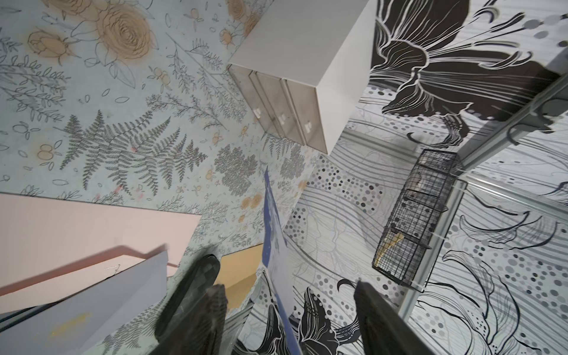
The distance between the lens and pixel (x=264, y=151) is 44.5 centimetres.
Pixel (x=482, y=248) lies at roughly 59.7 centimetres from the camera.
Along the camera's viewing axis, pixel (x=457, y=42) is 32.8 centimetres out.
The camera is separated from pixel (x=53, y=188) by 18.6 centimetres.
